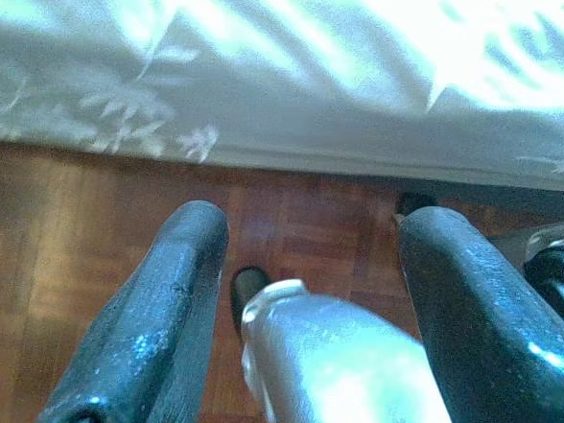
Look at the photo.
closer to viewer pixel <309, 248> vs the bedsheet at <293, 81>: The bedsheet at <293, 81>
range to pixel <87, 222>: 0.622 meters
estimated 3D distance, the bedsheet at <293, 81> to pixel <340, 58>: 0.029 meters
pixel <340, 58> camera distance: 0.220 meters
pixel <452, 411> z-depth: 0.075 meters
